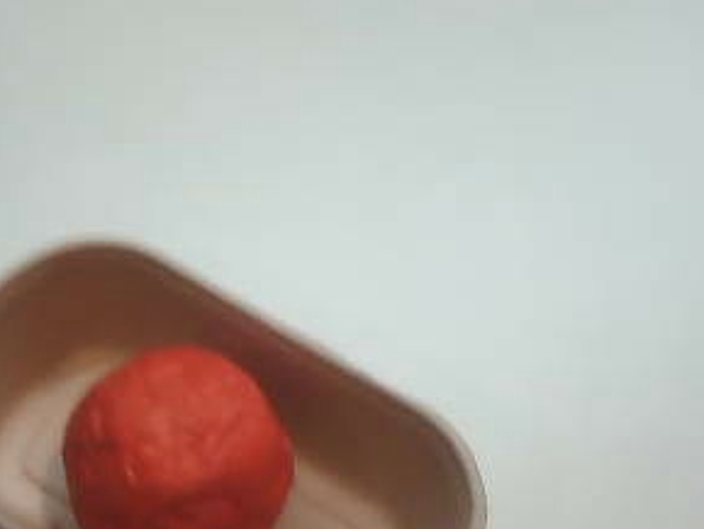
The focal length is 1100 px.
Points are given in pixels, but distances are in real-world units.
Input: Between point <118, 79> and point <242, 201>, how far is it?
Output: 9.1 cm.
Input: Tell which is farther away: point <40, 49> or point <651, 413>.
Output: Point <40, 49>.
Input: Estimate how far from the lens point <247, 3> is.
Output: 54.6 cm.
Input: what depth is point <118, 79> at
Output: 50.7 cm.
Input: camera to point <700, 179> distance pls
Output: 50.9 cm.
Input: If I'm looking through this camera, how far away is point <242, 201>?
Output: 47.3 cm.
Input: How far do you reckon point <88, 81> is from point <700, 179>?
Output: 27.9 cm.
